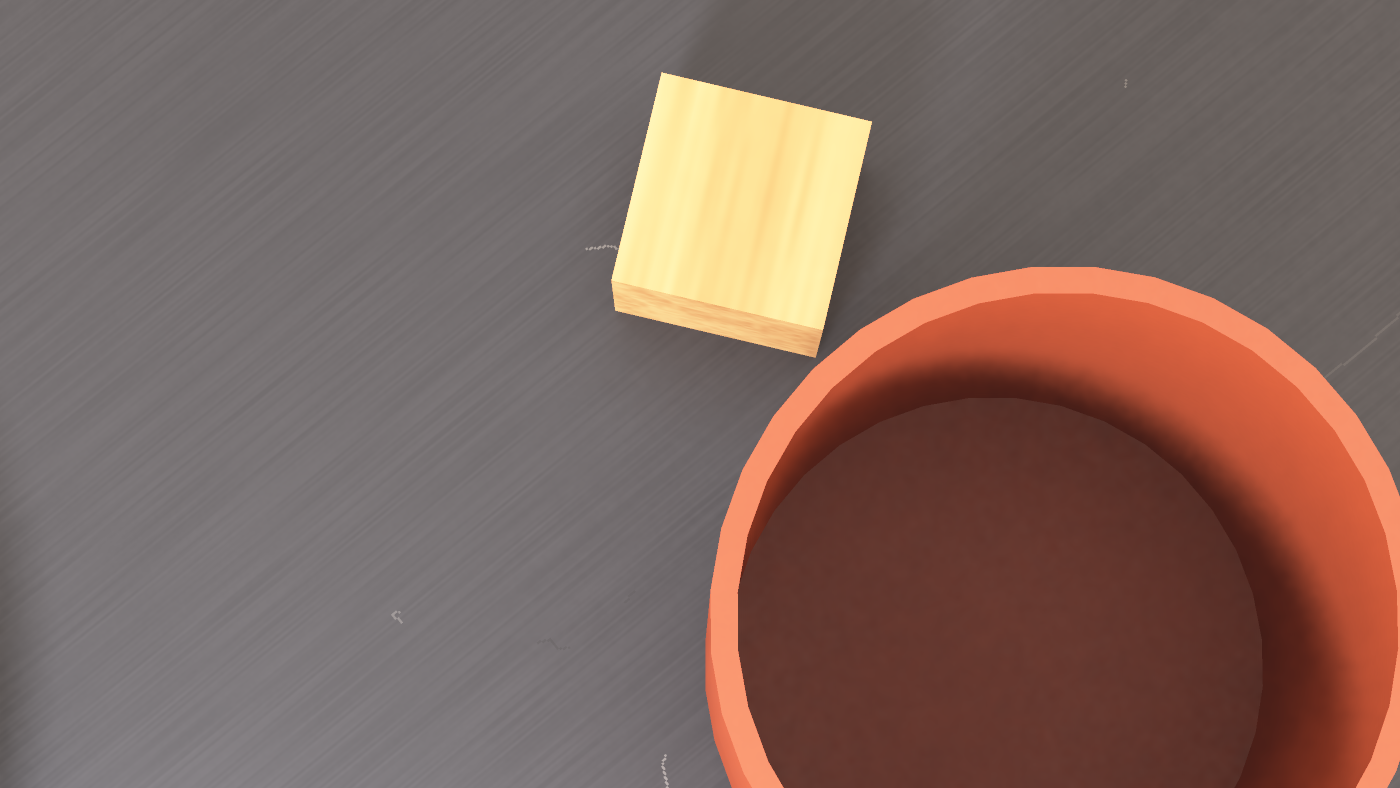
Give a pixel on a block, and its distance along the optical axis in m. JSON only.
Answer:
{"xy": [739, 214], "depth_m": 0.507}

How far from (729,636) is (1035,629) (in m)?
0.109

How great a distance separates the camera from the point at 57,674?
52.8cm

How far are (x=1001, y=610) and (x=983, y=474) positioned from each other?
0.019m

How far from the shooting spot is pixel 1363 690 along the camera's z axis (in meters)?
0.443

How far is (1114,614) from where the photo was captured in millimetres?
525

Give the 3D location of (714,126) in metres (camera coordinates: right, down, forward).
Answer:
(0.002, -0.035, 0.508)

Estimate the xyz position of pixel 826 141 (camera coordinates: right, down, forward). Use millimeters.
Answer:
(17, -33, 508)

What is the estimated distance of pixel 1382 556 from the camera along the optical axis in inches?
16.94

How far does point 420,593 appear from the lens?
1.737 feet

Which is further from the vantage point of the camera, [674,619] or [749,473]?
[674,619]

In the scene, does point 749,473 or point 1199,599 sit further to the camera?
point 1199,599

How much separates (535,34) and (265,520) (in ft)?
0.254

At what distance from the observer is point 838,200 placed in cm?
50.7

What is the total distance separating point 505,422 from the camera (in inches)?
20.95

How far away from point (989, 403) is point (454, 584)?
7.8 cm

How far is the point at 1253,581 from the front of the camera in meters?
0.522

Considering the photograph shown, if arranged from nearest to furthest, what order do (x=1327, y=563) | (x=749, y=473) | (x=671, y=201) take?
(x=749, y=473) < (x=1327, y=563) < (x=671, y=201)
